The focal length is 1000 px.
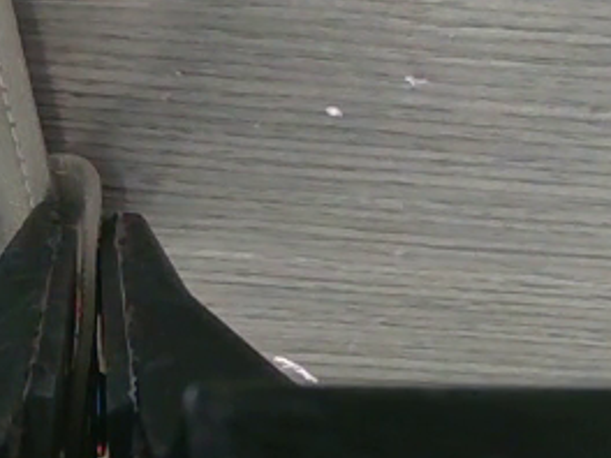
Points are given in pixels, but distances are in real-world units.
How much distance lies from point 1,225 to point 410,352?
0.075m

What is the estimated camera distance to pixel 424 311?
0.577ft

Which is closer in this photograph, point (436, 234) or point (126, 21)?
point (126, 21)

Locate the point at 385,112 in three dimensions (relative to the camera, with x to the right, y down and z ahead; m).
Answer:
(0.011, -0.017, 0.152)

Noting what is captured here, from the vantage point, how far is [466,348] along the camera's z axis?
18.2 centimetres

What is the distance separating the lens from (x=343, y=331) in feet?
0.577

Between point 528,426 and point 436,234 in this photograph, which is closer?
point 528,426

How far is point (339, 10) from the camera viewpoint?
140 millimetres

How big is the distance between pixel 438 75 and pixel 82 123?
0.052 meters

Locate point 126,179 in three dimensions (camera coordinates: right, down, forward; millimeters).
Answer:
(-27, -7, 150)

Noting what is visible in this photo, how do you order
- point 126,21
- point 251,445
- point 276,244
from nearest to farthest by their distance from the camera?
1. point 251,445
2. point 126,21
3. point 276,244

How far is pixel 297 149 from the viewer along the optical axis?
0.153 m

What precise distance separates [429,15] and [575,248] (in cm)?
5.1

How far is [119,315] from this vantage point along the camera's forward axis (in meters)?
0.101

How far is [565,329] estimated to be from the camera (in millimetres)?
183

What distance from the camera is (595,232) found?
0.564 feet

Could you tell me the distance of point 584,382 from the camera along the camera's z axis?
0.629 feet

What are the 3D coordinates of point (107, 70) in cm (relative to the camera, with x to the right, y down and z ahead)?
(-2.8, -2.2, 13.9)

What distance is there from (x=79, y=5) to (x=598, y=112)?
0.079 metres

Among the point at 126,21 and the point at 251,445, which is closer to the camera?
the point at 251,445

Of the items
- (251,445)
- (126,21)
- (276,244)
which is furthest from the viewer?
(276,244)

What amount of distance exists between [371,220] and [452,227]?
1.3 cm
